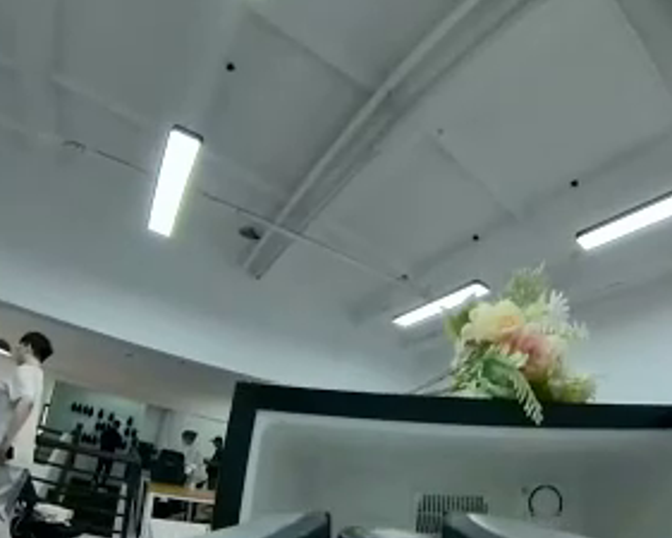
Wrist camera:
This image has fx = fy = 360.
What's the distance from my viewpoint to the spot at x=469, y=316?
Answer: approx. 32cm
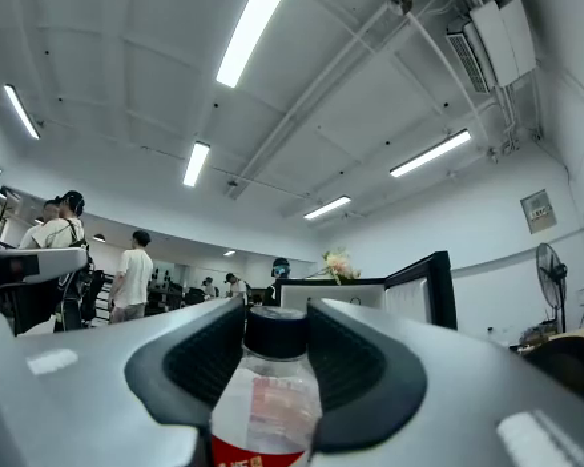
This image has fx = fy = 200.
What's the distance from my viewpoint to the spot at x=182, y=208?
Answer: approx. 415cm
